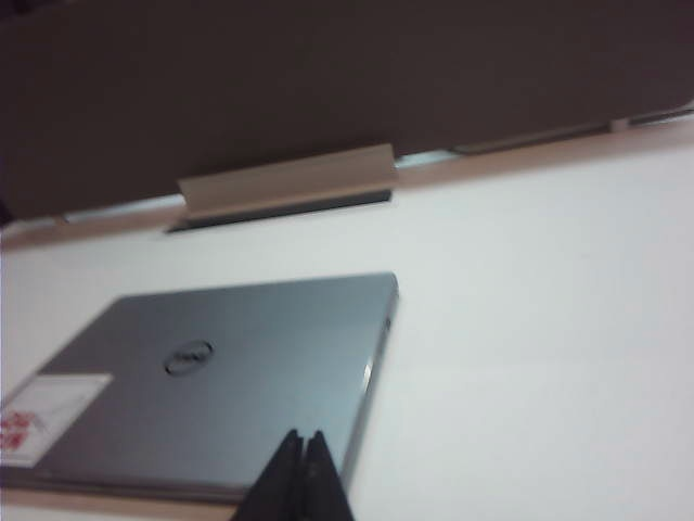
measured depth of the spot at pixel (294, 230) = 0.668 meters
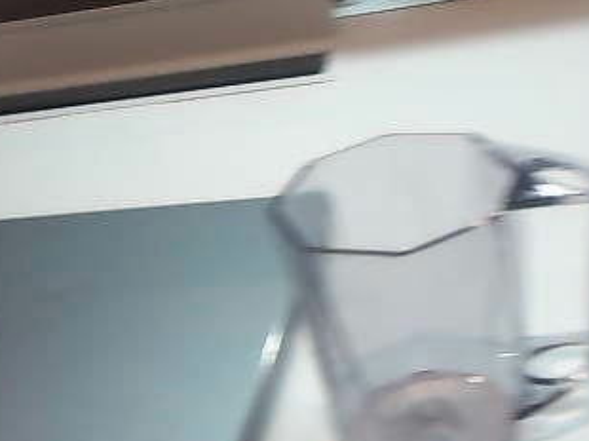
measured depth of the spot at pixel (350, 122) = 0.580 meters
